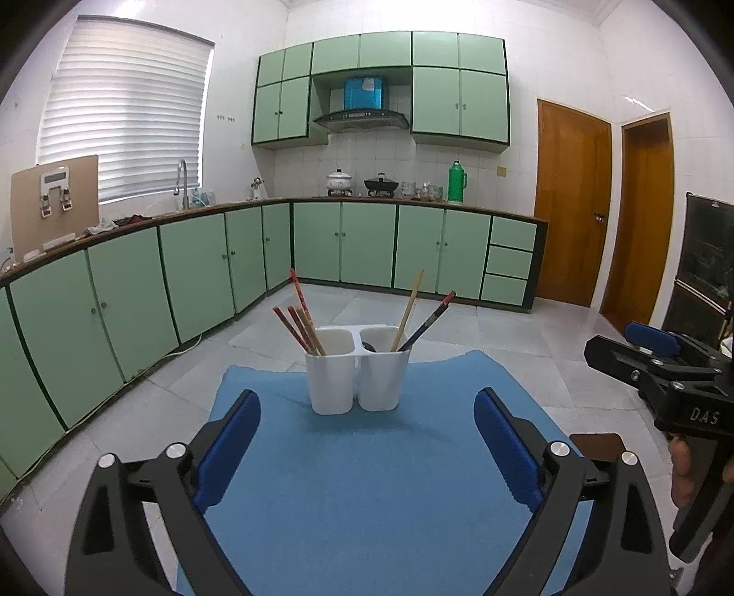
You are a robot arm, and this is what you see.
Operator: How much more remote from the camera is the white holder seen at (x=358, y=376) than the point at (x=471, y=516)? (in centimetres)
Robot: My estimate is 15 centimetres.
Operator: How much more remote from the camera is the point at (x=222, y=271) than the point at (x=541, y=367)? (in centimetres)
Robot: My estimate is 22 centimetres.
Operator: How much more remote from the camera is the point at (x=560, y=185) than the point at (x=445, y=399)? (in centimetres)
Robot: My estimate is 152 centimetres.
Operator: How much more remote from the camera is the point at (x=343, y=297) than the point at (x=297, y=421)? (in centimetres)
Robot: My estimate is 185 centimetres.
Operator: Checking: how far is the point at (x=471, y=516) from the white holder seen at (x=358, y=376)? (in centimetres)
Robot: The distance is about 25 centimetres.
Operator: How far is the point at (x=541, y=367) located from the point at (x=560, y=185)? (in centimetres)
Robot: My estimate is 181 centimetres.
